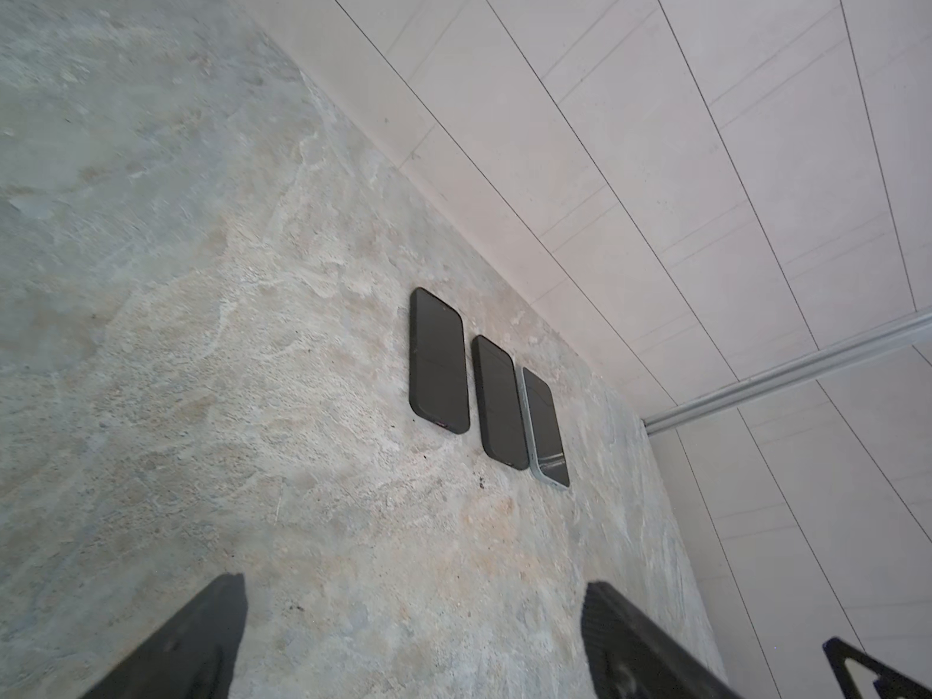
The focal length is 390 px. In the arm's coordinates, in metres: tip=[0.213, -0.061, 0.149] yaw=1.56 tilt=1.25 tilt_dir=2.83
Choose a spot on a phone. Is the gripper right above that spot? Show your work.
Phone: pixel (440, 397)
Spot straight below the gripper: (188, 650)
Offset right in the image ≈ 0.162 m
Offset up in the image ≈ 0.197 m
Image right, in the arm's axes = (cos(yaw), sin(yaw)) = (cos(1.56), sin(1.56)) = (0.011, 1.000)
Image up, in the arm's axes = (-sin(yaw), cos(yaw)) = (-1.000, 0.011)
Move = offset right · image right + offset up · image up = 0.162 · (0.011, 1.000) + 0.197 · (-1.000, 0.011) = (-0.195, 0.164) m
Goal = tip + move = (0.213, -0.061) + (-0.195, 0.164) = (0.018, 0.103) m
Distance to move = √((-0.195)² + 0.164²) = 0.255 m
Lined up (within 0.02 m)? 0.255 ≥ 0.02, so no
